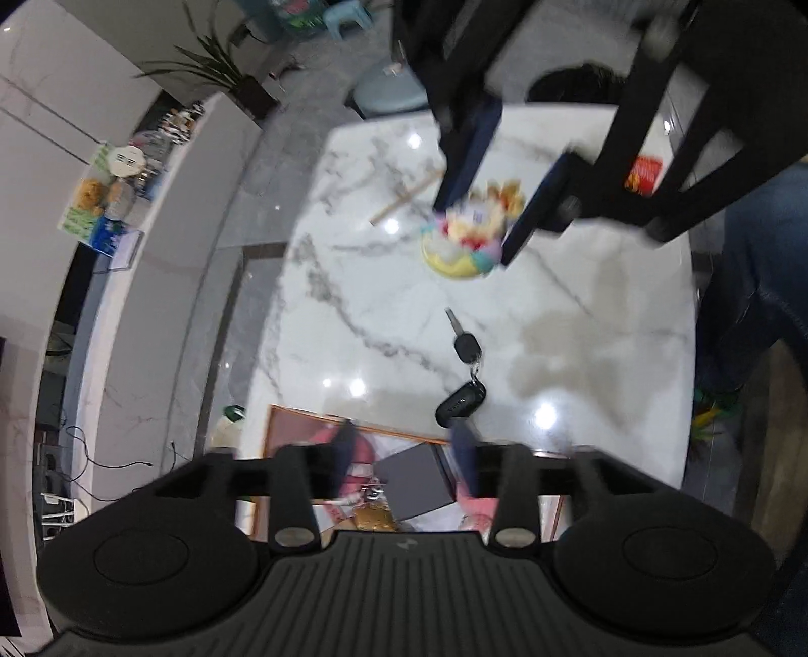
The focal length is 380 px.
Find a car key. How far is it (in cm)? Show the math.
Pixel: (467, 345)
Opposite edges: (447, 307), (475, 362)
Span in pixels = sqrt((475 - 447)^2 + (362 - 307)^2) = 62 px
Real span ≈ 7.3 cm
Depth = focal length * real span / span in pixels = 380 * 7.3 / 62 = 44.7 cm
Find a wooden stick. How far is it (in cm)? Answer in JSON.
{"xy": [413, 192], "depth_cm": 50.7}
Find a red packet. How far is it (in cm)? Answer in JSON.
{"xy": [646, 170], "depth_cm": 40.3}
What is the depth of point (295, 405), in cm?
47.7
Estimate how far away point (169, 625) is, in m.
0.035
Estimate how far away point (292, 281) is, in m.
0.533
